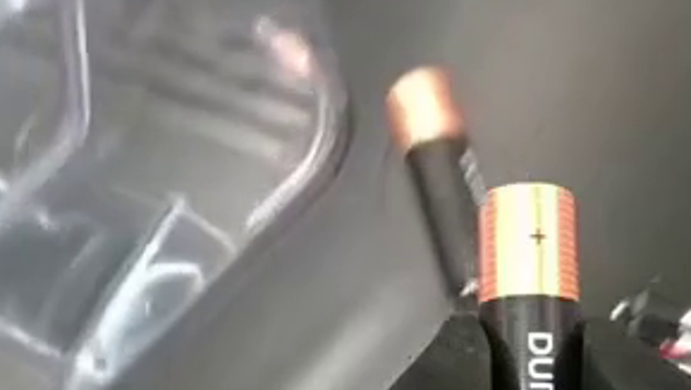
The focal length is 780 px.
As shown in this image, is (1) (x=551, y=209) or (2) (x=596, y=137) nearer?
(1) (x=551, y=209)

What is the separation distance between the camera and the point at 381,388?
0.154 meters

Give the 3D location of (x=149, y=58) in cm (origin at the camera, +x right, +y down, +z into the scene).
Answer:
(-4.6, -3.2, 19.3)

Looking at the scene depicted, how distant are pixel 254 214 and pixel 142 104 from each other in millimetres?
40

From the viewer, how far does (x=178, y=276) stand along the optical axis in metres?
0.172

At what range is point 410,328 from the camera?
15.7cm

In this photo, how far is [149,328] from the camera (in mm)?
169

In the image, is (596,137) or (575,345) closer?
(575,345)

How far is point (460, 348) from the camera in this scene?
9.0cm

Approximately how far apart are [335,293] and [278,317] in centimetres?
1.3

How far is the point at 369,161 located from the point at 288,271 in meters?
0.030

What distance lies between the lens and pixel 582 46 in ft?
0.562

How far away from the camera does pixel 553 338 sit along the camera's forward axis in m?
0.090

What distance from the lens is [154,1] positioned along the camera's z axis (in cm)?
19.9

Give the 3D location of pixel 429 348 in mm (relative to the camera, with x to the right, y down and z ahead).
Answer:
(10, 18, 92)

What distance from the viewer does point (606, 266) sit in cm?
15.2

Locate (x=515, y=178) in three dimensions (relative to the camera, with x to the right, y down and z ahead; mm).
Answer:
(36, -4, 163)

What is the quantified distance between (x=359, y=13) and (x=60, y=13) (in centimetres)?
7.5

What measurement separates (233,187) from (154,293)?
0.092 feet

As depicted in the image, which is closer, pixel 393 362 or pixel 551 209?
pixel 551 209
